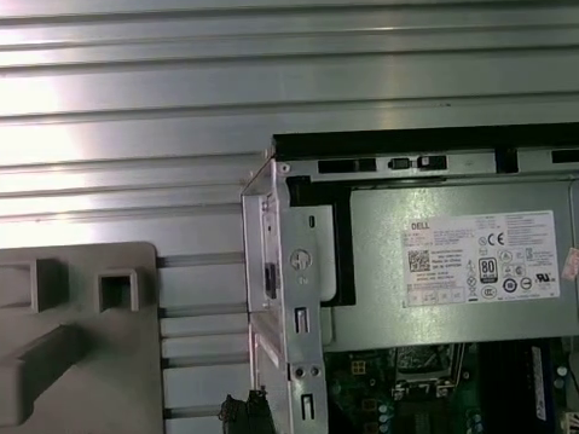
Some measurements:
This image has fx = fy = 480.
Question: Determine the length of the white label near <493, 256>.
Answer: 7.6 centimeters.

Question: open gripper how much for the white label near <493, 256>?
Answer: 4.2 centimeters.

